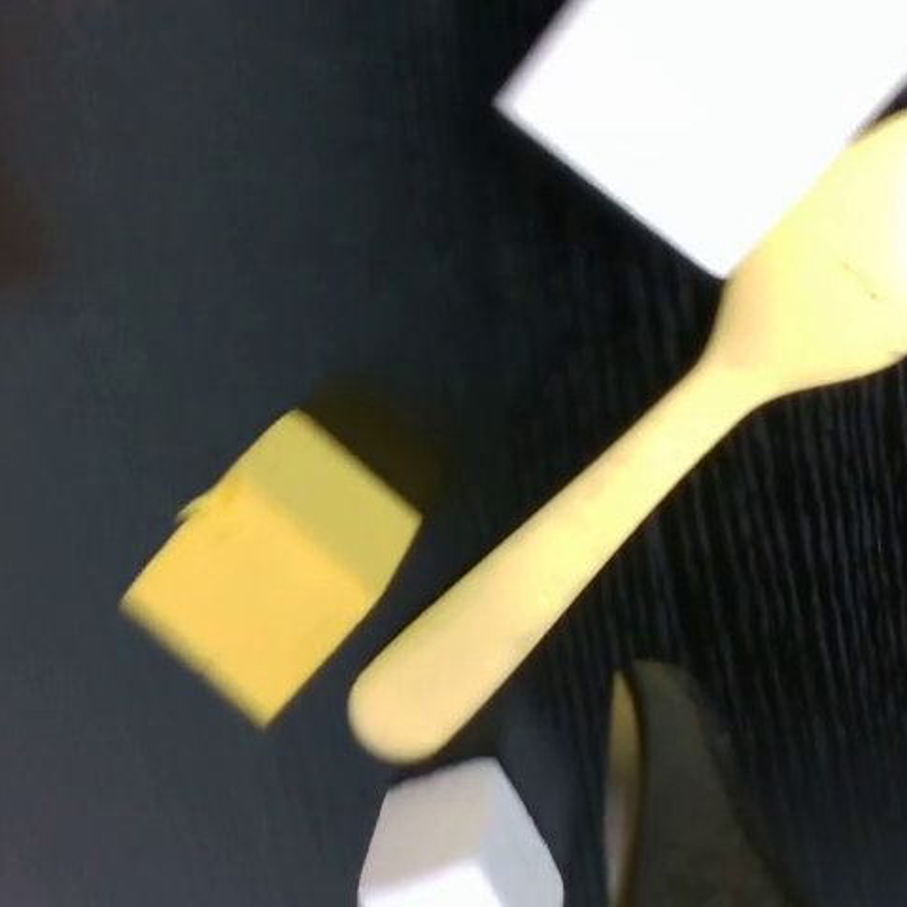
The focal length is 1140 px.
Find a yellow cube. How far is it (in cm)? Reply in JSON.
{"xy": [273, 560], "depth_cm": 21.7}
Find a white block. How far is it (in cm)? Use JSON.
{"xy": [730, 104], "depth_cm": 17.7}
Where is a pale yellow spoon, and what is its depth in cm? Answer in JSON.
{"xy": [673, 418], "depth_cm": 20.7}
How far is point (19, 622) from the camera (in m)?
0.27
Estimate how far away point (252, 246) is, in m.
0.23
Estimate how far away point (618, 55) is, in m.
0.18
